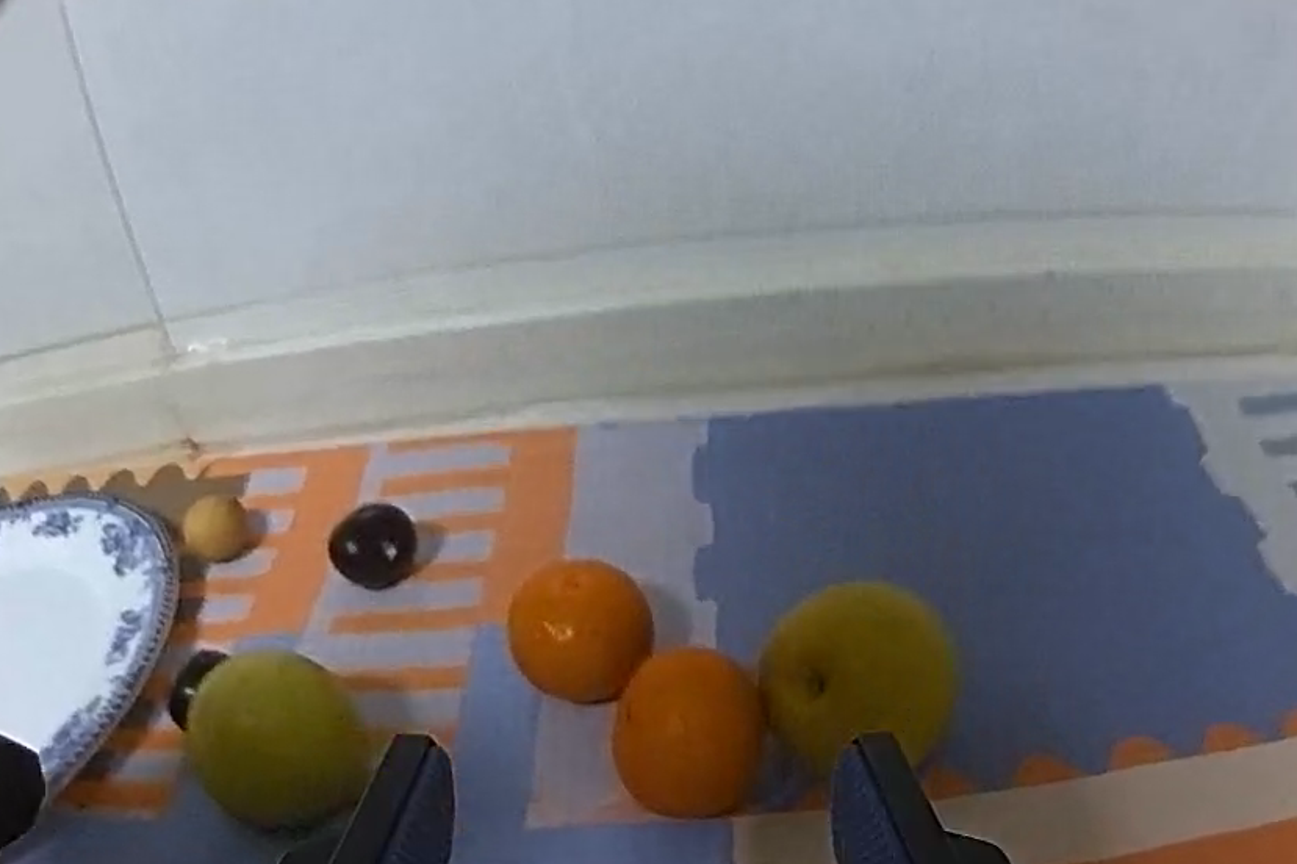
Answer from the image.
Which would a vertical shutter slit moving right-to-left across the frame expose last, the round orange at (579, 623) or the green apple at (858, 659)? the round orange
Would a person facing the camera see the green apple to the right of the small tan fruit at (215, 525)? no
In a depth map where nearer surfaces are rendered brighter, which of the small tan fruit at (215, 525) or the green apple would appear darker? the small tan fruit
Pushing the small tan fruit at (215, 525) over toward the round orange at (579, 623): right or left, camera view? right
